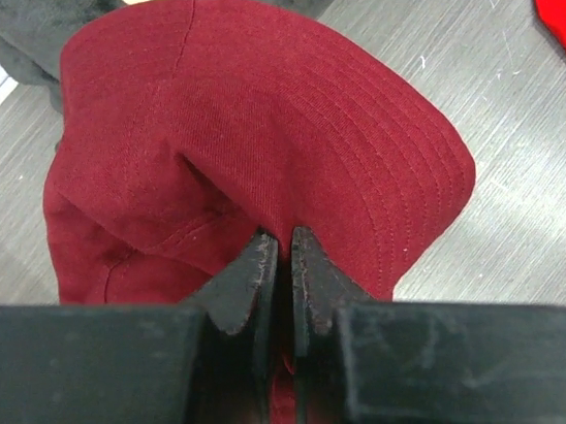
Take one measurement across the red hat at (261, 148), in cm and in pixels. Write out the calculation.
Actual size ≈ 16.2 cm
Edge pixels: (58, 151), (465, 146)
Size in pixels = √((465 − 58)² + (151 − 146)²) = 407 px
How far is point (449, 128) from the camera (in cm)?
18.1
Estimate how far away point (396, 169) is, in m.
0.169
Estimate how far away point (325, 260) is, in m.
0.105
